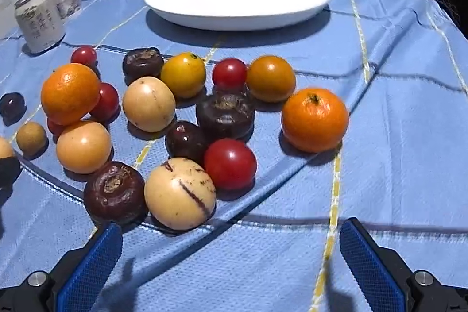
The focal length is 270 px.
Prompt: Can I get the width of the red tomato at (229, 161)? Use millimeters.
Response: ~30 mm

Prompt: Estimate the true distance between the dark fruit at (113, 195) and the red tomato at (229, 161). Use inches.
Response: ~2.8 in

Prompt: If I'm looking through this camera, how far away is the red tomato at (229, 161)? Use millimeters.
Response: ~153 mm

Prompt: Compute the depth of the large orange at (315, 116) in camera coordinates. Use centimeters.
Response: ~16.0 cm

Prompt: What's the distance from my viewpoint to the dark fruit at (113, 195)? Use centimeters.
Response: ~14.7 cm

